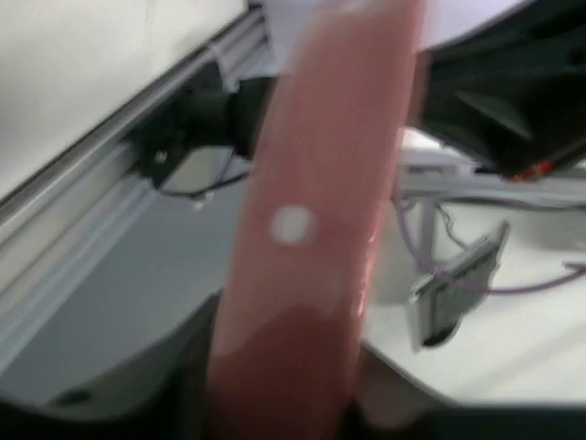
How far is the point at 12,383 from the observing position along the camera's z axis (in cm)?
36.3

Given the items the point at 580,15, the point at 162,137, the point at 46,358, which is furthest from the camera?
the point at 162,137

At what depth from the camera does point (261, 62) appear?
778 mm

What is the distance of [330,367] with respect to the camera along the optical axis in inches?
3.03

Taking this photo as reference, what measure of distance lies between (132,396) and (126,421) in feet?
0.04

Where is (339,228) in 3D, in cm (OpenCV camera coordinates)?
(0.7, 0.1, 7.9)

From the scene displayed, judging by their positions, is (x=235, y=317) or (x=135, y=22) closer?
(x=235, y=317)

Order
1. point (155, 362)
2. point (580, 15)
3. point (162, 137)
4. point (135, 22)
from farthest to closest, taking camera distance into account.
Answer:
point (162, 137), point (135, 22), point (580, 15), point (155, 362)

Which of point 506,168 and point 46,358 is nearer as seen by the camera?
point 506,168

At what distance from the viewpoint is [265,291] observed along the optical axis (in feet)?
0.26

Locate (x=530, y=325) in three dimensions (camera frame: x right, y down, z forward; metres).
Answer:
(0.527, 0.233, 1.086)

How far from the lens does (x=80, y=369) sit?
0.43 m

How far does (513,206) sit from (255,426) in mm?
861

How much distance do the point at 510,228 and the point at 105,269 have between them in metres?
0.72

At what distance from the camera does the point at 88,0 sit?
1.376 feet

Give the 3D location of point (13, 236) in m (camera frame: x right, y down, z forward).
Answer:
(-0.205, 0.012, 0.359)

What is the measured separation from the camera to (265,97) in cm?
49.2

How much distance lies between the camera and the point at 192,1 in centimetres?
57.9

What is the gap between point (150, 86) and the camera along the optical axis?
51.5 cm

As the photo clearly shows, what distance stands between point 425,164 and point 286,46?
298mm

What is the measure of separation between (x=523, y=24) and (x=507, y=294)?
95.2 cm

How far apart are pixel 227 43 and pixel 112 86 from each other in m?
0.25

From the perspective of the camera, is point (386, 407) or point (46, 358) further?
point (46, 358)
